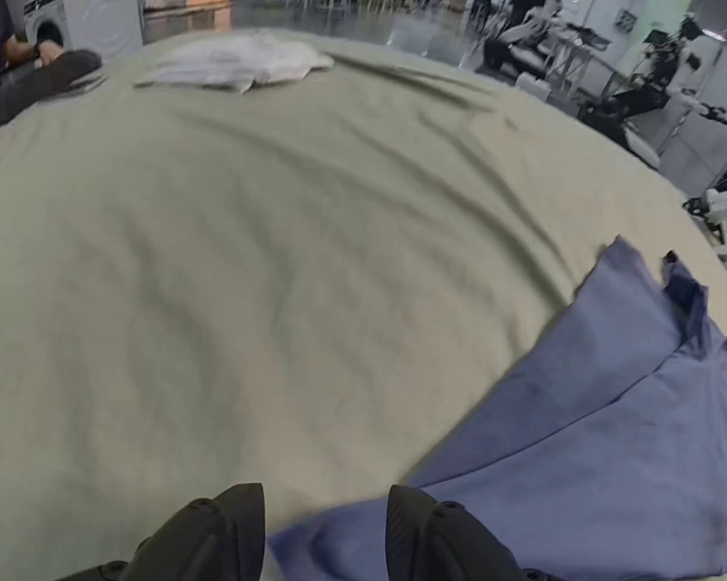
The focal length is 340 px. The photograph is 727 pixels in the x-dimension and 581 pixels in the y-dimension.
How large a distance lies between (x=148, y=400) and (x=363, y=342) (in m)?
0.12

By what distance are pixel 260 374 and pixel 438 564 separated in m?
0.13

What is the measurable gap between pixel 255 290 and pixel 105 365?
0.10 meters

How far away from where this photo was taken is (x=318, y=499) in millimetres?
136

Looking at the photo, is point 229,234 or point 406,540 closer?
point 406,540

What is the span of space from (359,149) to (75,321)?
0.955ft

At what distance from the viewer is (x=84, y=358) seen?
0.15 metres

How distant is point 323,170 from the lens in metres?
0.29

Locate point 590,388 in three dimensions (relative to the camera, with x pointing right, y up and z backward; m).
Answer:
(0.164, -0.062, -0.200)

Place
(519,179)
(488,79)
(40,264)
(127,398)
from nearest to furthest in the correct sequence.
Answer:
(127,398)
(40,264)
(519,179)
(488,79)

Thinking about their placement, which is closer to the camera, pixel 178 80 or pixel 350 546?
pixel 350 546

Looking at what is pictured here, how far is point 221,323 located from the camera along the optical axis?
7.21 inches

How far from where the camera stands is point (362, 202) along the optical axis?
27.4 cm

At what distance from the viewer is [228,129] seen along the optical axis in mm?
322

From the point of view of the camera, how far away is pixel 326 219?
0.25 meters

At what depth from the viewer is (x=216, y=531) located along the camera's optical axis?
0.06 metres

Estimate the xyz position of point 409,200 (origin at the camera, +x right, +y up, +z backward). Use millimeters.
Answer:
(40, 79, -288)

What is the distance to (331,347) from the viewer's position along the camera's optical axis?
0.614 ft

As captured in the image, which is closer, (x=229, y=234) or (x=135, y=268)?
(x=135, y=268)

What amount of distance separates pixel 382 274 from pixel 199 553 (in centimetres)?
19.5

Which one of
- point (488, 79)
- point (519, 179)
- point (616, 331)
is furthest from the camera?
point (488, 79)

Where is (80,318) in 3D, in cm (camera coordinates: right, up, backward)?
(-17.9, -1.0, -16.4)

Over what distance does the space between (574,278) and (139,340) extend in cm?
34.8
